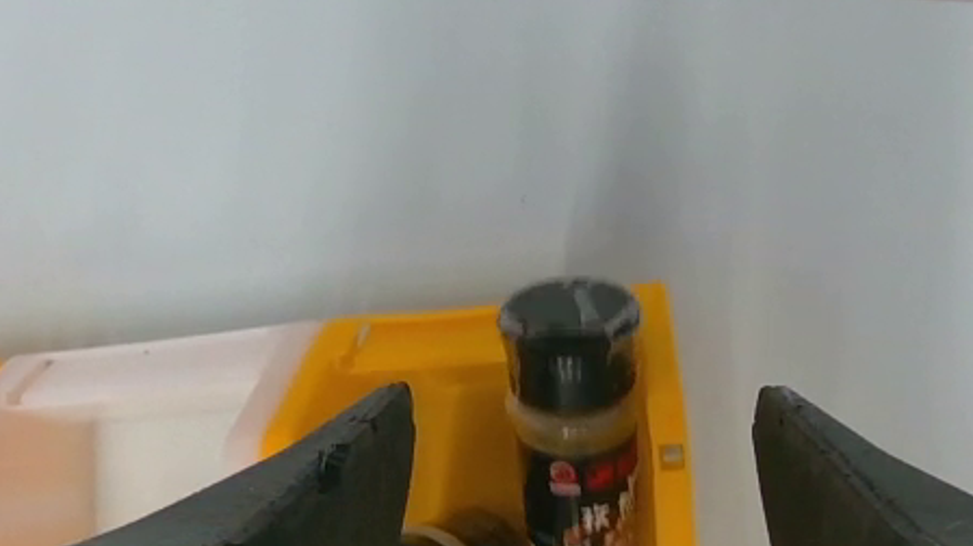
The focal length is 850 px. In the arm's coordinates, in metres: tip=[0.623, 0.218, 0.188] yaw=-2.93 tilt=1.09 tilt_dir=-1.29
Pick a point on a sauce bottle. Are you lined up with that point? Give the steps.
Sauce bottle: at (566, 328)
Spot straight below the gripper: (618, 424)
Error right in the image ≈ -0.011 m
Error up in the image ≈ 0.022 m
Image right, in the arm's axes = (cos(yaw), sin(yaw)) = (cos(-2.93), sin(-2.93)) = (-0.978, -0.210)
Image up, in the arm's axes = (-sin(yaw), cos(yaw)) = (0.210, -0.978)
Move = error right × image right + error up × image up = -0.011 × (-0.978, -0.210) + 0.022 × (0.210, -0.978) = (0.015, -0.019) m
Target = tip + move = (0.623, 0.218) + (0.015, -0.019) = (0.638, 0.199) m
Distance to move = √(0.015² + (-0.019)²) = 0.024 m
Lined up (within 0.02 m)? 0.024 ≥ 0.02, so no
